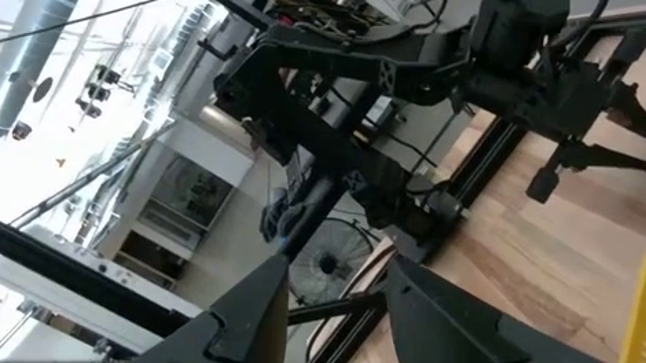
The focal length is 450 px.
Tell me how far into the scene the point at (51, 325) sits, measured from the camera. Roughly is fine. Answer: 470 cm
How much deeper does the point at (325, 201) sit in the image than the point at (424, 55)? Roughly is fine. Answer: 70 cm
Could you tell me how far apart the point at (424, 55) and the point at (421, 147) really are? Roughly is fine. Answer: 271 cm
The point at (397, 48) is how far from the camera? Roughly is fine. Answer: 51 cm
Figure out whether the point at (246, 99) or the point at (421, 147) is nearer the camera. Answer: the point at (246, 99)
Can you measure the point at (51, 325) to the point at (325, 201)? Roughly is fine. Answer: 487 cm
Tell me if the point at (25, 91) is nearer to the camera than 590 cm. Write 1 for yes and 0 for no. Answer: 1
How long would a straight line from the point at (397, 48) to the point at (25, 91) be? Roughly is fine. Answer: 367 cm
